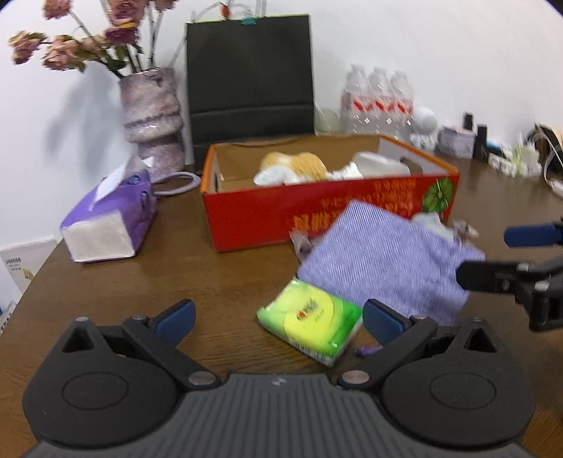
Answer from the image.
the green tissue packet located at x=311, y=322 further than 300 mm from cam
Nope.
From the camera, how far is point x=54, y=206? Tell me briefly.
Around 593 mm.
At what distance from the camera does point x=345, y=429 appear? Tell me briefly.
It's about 42 mm away.
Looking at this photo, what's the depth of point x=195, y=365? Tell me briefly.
I'd estimate 65 mm.
